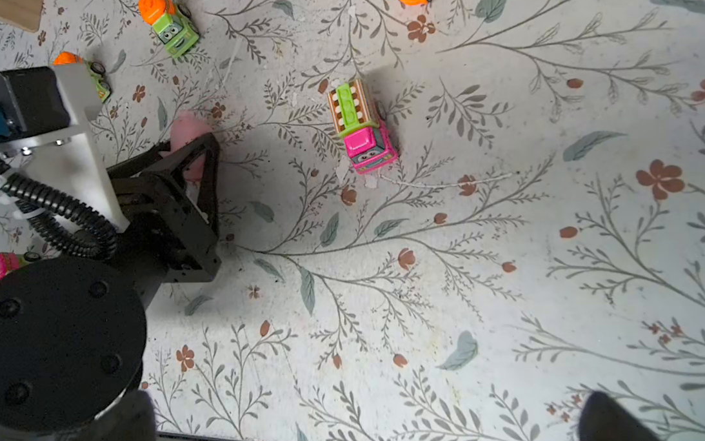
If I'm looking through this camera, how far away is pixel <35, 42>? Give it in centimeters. roughly 49.9 cm
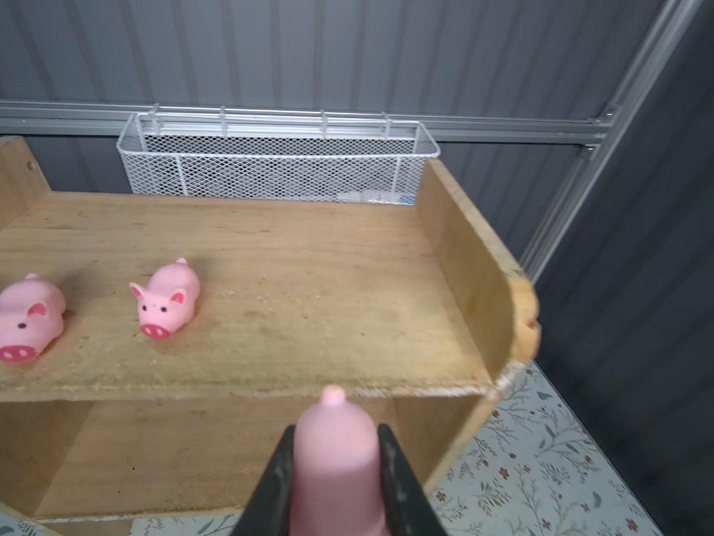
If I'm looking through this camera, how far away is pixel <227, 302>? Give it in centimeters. roughly 21.2 cm
